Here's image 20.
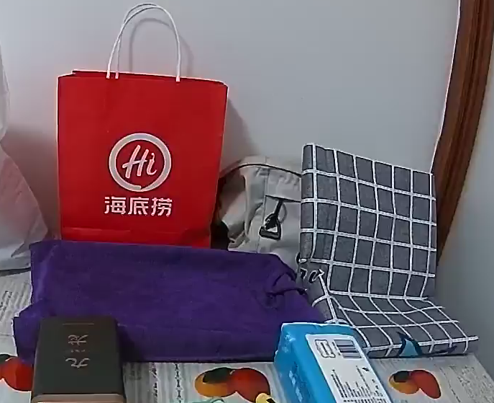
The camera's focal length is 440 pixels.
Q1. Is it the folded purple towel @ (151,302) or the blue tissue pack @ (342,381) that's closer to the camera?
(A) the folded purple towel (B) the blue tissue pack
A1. B

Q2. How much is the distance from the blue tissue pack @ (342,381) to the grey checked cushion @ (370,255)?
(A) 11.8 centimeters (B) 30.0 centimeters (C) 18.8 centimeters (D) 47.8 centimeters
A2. B

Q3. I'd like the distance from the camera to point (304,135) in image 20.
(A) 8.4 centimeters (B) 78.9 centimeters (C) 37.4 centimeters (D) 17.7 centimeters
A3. B

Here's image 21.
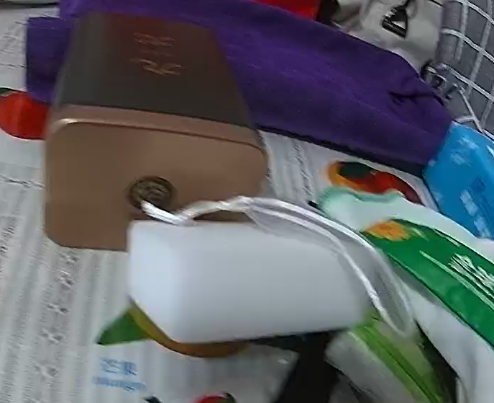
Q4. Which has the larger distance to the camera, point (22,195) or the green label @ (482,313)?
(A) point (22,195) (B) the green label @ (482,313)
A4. A

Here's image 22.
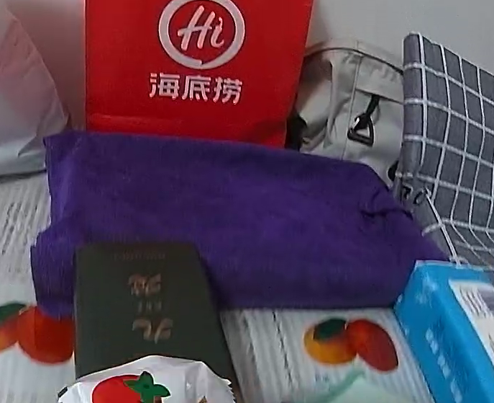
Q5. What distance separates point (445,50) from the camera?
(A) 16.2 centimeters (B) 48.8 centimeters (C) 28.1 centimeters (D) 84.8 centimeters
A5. B

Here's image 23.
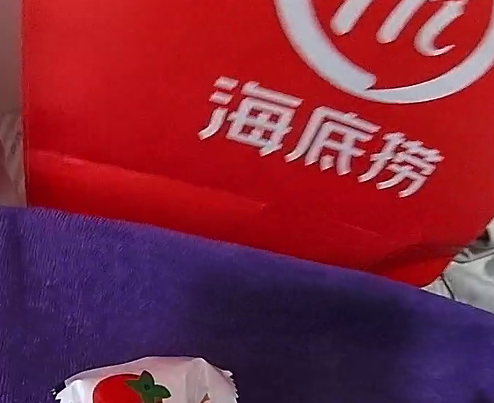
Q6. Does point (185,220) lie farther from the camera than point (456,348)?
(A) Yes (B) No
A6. B

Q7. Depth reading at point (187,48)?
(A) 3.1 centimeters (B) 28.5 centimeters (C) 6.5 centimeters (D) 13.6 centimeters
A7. D

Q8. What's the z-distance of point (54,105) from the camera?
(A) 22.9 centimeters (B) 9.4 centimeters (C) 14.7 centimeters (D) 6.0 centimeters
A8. C

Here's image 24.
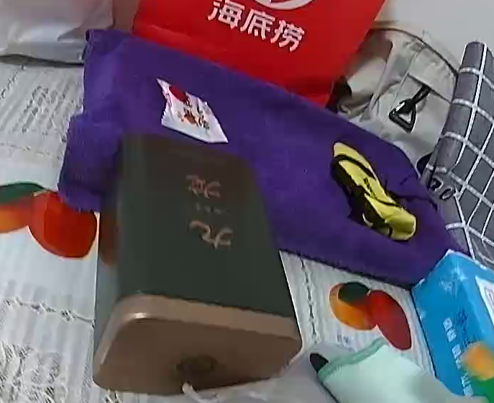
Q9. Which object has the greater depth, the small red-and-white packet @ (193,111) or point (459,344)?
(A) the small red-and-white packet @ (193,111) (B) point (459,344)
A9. A

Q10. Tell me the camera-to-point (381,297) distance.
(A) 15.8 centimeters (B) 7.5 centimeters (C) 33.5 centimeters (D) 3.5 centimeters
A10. C

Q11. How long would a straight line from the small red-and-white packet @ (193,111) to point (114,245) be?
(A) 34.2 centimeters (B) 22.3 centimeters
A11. B

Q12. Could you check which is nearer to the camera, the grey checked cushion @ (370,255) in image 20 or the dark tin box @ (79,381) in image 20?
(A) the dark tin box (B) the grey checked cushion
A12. A

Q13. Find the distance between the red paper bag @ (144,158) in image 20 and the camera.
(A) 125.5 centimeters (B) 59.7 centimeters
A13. B

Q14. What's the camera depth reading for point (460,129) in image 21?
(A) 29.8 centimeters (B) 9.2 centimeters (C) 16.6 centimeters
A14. A

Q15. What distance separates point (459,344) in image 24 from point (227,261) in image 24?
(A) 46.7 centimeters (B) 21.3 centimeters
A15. B

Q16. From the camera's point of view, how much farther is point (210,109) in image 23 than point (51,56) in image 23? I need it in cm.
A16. 2.0 centimeters

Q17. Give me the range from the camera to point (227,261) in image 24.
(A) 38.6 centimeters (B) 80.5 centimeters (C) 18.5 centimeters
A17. C

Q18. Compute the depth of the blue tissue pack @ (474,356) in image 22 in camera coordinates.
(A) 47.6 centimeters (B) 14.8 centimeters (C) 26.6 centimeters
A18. C

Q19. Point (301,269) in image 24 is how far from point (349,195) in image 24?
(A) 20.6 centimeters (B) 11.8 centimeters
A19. B

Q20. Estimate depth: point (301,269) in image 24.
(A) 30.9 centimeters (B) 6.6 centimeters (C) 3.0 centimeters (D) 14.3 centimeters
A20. A

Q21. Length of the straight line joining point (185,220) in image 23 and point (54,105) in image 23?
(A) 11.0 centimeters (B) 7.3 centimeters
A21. B

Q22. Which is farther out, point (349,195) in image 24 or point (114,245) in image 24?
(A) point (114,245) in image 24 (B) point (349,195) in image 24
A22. B

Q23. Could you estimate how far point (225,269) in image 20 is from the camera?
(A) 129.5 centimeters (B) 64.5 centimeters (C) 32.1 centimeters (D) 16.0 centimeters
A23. B

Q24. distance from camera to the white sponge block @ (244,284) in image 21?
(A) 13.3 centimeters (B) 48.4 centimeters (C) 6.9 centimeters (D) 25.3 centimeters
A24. A

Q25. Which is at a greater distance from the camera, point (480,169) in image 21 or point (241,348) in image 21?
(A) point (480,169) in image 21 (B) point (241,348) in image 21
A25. A

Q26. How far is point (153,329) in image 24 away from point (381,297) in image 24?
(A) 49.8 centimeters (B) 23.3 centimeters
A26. B

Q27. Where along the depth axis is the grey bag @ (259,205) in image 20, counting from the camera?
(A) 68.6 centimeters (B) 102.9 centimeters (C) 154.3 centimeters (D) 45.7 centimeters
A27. A

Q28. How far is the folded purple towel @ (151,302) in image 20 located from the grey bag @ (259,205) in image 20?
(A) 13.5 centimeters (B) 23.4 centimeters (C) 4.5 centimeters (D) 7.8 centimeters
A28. B

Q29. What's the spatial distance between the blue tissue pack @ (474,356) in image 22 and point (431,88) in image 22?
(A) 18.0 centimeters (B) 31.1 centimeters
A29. B

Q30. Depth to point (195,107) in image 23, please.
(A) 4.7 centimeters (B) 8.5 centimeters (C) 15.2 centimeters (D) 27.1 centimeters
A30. C

